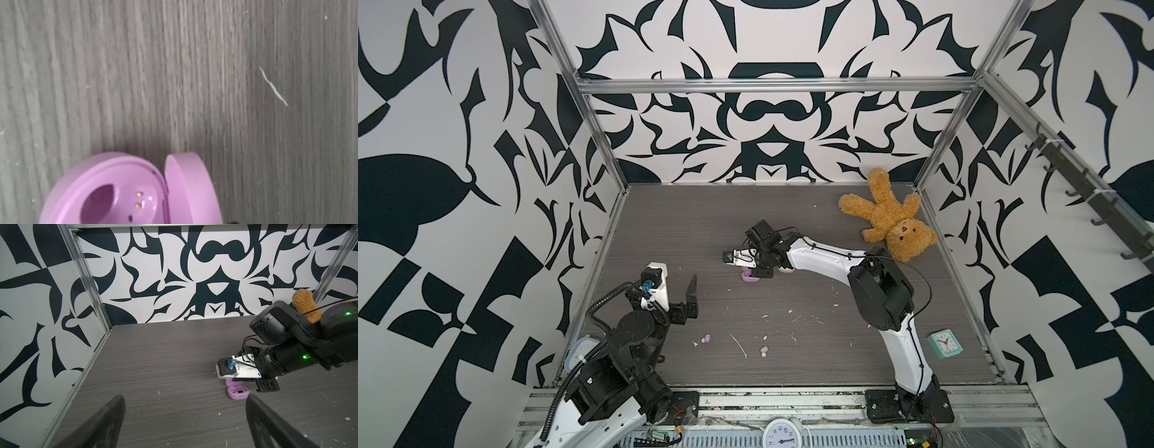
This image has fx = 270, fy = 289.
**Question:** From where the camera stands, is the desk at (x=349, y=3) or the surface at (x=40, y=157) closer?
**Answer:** surface at (x=40, y=157)

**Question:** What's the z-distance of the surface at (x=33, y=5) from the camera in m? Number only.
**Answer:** 0.099

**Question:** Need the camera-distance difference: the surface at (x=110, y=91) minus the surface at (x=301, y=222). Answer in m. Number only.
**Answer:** -0.031

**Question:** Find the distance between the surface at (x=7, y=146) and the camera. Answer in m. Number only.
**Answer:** 0.106

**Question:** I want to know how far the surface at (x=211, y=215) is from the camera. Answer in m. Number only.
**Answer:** 0.076

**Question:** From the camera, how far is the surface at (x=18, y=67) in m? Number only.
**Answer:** 0.102

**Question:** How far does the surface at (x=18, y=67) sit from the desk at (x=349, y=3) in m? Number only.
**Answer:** 0.152

